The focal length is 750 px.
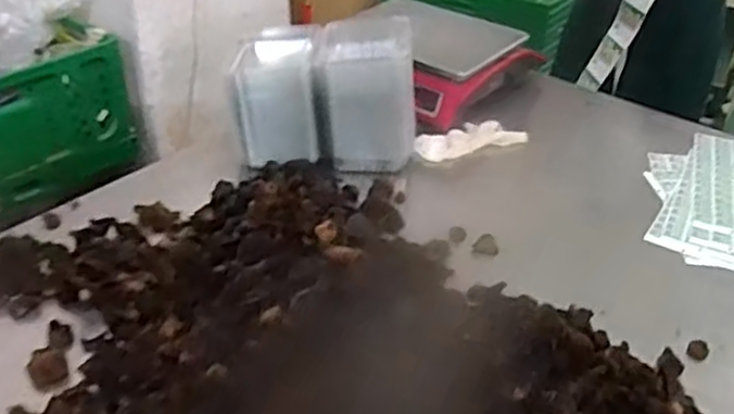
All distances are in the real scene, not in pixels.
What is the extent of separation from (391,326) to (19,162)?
1.061 metres

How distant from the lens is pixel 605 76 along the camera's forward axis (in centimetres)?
170.8

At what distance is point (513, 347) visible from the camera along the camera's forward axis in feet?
2.514

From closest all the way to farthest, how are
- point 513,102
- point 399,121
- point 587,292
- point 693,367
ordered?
1. point 693,367
2. point 587,292
3. point 399,121
4. point 513,102

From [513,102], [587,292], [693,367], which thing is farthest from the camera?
[513,102]

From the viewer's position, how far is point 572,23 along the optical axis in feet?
6.538

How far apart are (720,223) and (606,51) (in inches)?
28.88

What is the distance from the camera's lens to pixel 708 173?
118.9 centimetres

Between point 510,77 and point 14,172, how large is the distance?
994mm

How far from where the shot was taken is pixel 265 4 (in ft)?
5.894

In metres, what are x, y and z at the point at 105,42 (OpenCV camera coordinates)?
(-0.551, -0.346, 1.586)

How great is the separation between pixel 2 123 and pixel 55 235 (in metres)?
0.611

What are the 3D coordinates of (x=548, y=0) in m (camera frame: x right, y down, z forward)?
(0.554, -0.628, 2.299)

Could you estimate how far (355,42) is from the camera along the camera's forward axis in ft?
3.820

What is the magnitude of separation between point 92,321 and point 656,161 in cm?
87.5

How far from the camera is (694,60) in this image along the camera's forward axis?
1.976 metres

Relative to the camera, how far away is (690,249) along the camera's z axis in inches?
40.09

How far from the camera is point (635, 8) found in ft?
5.323

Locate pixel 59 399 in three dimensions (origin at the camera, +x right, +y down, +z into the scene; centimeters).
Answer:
(-30.8, 19.2, 75.3)

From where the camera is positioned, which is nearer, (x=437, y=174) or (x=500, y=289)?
(x=500, y=289)

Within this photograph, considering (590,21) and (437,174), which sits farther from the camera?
(590,21)

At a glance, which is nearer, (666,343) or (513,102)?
(666,343)

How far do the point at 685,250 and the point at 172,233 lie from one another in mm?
690
